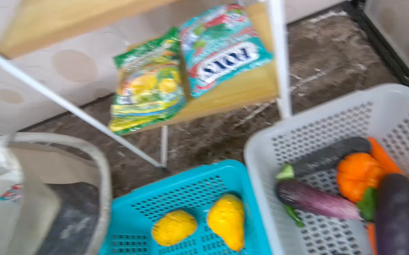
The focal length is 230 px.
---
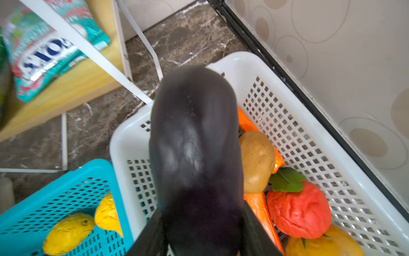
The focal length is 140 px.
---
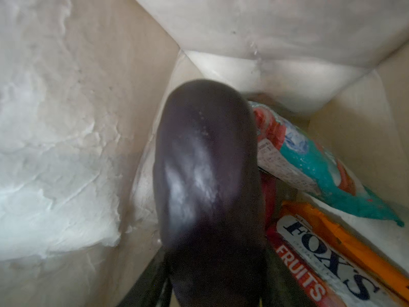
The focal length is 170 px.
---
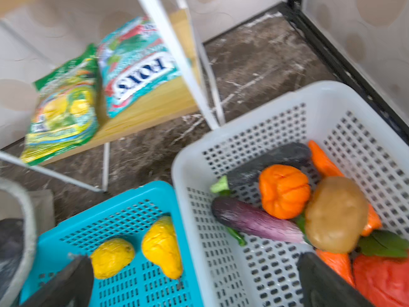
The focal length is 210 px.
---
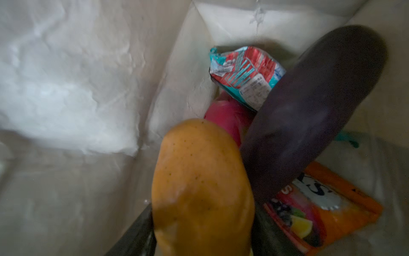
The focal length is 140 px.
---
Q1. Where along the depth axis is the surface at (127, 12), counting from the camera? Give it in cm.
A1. 8.5

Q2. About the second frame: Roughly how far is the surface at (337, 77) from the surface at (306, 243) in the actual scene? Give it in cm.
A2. 27.1

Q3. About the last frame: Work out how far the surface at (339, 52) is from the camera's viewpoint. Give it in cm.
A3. 8.3

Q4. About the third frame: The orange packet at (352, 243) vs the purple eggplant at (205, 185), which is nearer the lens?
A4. purple eggplant

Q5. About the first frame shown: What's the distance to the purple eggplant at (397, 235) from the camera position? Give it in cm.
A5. 25.1

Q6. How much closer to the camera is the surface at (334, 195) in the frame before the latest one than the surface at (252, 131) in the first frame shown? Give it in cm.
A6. 22.3

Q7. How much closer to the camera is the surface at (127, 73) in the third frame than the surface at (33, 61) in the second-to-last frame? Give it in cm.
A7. 39.7

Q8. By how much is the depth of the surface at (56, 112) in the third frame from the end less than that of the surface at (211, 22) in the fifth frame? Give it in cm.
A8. 8.0

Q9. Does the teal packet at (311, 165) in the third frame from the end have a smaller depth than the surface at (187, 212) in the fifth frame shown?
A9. Nope

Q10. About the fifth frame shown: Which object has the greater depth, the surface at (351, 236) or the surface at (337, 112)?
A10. surface at (351, 236)

